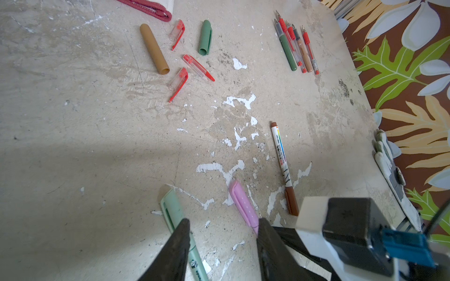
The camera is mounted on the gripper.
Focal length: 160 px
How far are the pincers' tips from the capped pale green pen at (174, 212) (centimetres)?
Approximately 8.2 centimetres

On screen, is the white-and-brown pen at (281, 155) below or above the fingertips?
Above

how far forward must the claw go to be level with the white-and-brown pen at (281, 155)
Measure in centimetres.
Approximately 15.3 centimetres

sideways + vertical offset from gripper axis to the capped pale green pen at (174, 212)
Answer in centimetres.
Left by 5.0 centimetres, down by 4.4 centimetres

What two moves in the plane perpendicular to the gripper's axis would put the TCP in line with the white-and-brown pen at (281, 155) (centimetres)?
Right by 9.3 centimetres, down by 5.0 centimetres

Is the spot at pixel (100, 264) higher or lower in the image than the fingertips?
Lower

